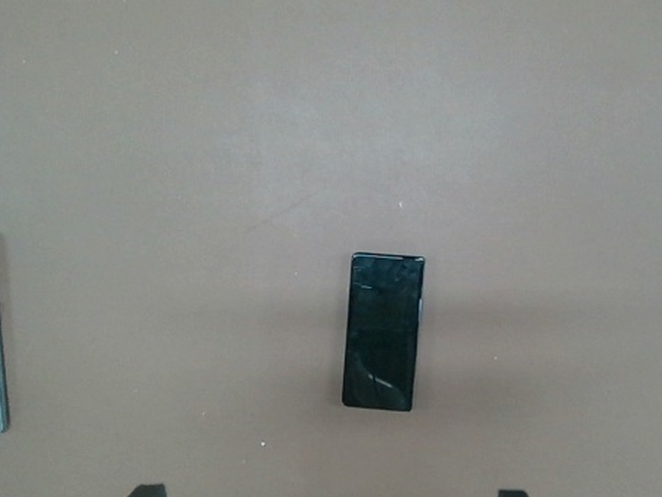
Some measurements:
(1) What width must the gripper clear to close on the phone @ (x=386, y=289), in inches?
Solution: Probably around 2.7 inches.
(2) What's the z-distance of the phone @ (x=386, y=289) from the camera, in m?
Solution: Roughly 0.551 meters from the viewpoint.
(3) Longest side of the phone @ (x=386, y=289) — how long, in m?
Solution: That's around 0.153 meters.
